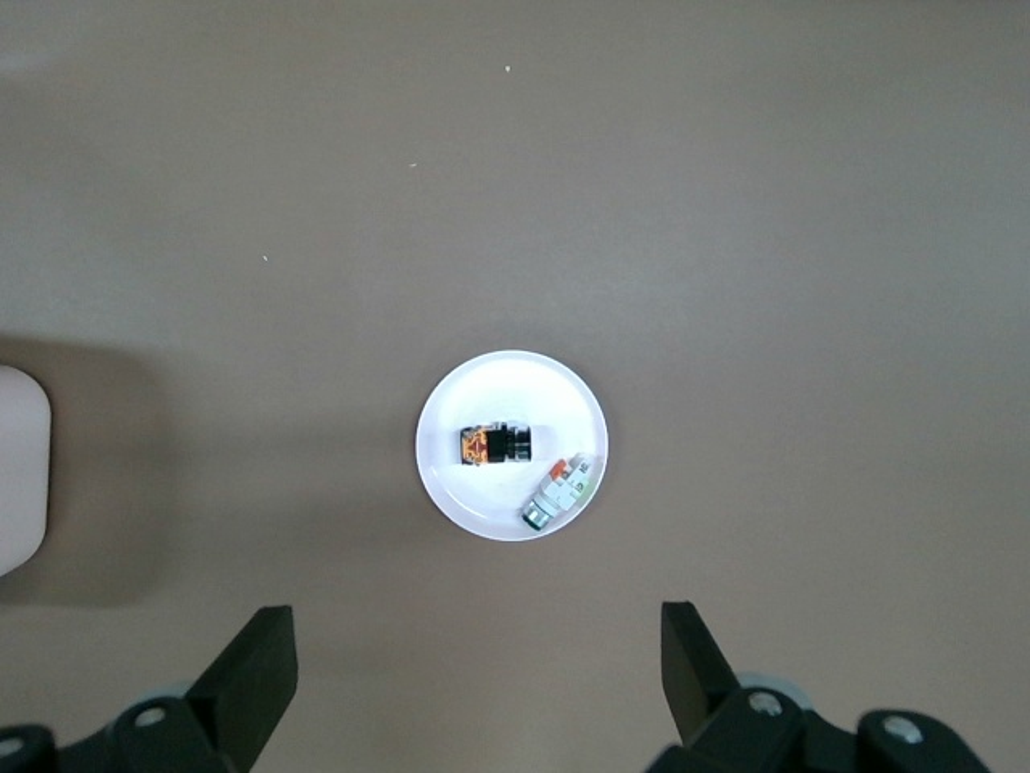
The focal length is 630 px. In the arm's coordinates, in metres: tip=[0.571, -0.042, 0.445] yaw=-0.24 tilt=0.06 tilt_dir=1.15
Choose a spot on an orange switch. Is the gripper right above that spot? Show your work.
Orange switch: at (496, 443)
Spot straight below the gripper: (498, 426)
Offset right in the picture ≈ -0.002 m
Offset up in the picture ≈ -0.014 m
Picture right, in the arm's axes = (cos(yaw), sin(yaw)) = (cos(-0.24), sin(-0.24)) = (0.971, -0.238)
Picture up, in the arm's axes = (-sin(yaw), cos(yaw)) = (0.238, 0.971)
Move = offset right * picture right + offset up * picture up = -0.002 * (0.971, -0.238) + (-0.014) * (0.238, 0.971) = (-0.005, -0.013) m
Target = tip + move = (0.571, -0.042) + (-0.005, -0.013) = (0.566, -0.055) m
Length of the move = sqrt((-0.005)^2 + (-0.013)^2) = 0.014 m
Lined up (within 0.02 m)? 0.014 < 0.02, so yes
